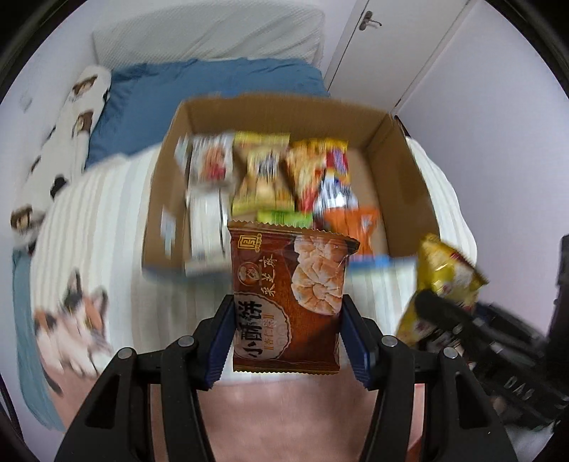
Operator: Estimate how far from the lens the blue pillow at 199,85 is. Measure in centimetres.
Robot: Maybe 103.4cm.
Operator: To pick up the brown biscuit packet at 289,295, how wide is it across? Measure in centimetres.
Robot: 5.1cm or so.
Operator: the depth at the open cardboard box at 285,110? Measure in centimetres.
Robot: 32.0cm.
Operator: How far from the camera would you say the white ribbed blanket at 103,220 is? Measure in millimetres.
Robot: The camera is 277mm from the white ribbed blanket at 103,220.
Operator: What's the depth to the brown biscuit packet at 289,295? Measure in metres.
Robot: Roughly 0.099m.
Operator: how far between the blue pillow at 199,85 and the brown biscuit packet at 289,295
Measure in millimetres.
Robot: Straight line: 1498mm.
